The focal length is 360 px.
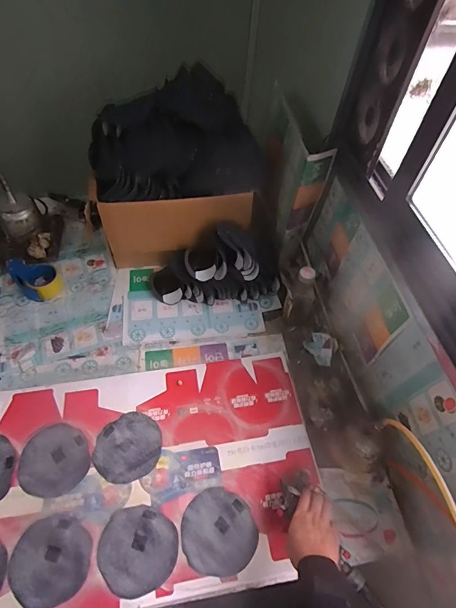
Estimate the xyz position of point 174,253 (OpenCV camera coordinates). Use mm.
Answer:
(-158, -148, 1070)

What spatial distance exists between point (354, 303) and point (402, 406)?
10.73 inches

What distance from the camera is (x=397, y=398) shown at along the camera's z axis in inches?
30.33

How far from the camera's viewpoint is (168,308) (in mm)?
1042

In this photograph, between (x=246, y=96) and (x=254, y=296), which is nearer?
(x=254, y=296)

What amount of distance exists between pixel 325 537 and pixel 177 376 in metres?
0.471

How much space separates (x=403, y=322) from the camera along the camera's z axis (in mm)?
722

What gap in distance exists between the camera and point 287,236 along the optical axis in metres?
1.047

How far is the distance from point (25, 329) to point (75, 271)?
220 millimetres

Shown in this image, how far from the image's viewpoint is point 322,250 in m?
1.073

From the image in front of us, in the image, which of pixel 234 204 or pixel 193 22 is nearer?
pixel 234 204

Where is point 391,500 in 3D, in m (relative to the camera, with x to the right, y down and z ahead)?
(0.357, 0.429, 0.796)

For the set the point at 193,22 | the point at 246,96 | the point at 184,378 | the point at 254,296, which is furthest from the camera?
the point at 246,96

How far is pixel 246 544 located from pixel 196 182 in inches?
32.42

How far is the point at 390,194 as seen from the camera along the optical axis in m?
0.741

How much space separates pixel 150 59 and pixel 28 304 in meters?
0.884

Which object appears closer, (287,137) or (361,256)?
(361,256)

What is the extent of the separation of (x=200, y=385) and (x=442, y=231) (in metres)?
0.619

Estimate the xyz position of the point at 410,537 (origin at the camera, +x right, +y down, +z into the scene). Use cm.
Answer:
(37.9, 48.7, 75.9)

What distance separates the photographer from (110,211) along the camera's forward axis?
0.944m

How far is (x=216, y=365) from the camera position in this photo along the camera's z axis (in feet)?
3.084

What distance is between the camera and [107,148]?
0.912 meters

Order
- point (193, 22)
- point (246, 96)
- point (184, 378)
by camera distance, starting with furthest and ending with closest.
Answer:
point (246, 96) > point (193, 22) > point (184, 378)
